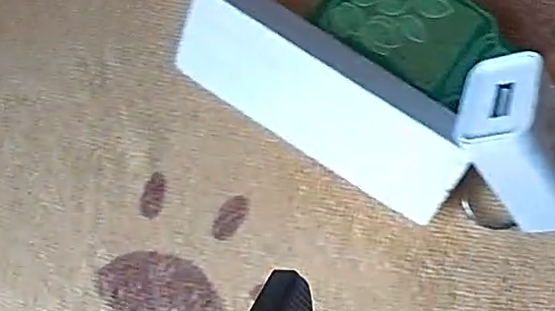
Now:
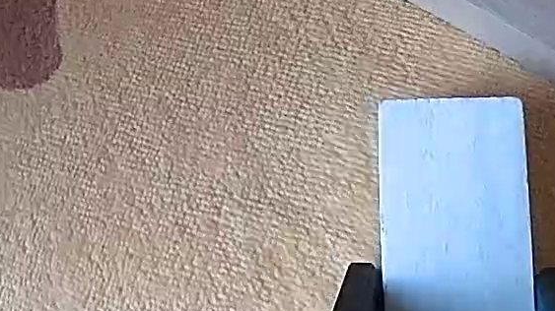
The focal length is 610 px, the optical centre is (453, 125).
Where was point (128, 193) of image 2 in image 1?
out of view
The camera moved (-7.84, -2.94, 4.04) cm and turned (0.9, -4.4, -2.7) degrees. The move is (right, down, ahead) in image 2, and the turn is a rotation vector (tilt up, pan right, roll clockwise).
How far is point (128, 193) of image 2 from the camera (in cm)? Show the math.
In image 1: out of view, so can't triangulate
Estimated depth: about 13.1 cm
